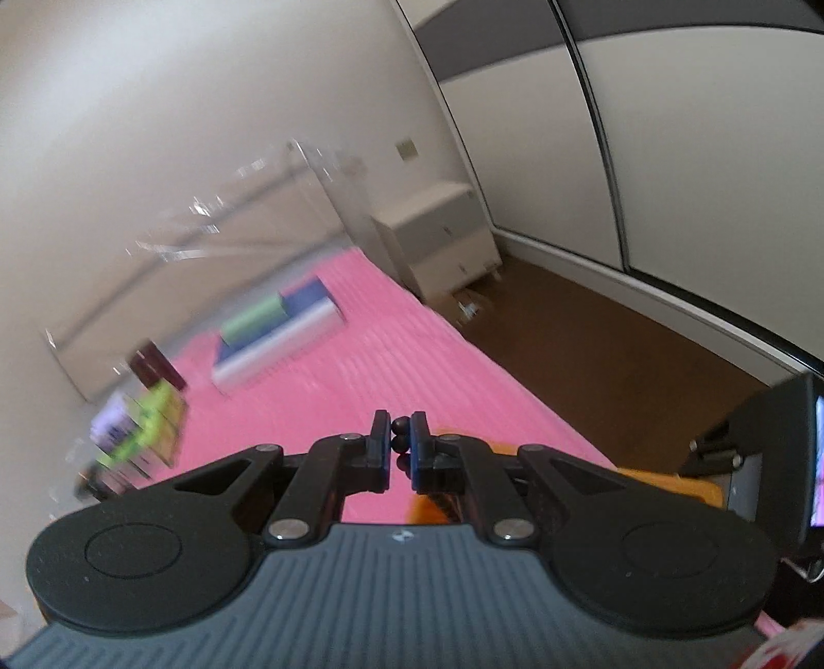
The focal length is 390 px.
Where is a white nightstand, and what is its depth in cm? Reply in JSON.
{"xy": [436, 235], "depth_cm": 151.1}
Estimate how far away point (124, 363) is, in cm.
143.9
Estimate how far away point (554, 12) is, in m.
0.72
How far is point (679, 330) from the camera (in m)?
1.00
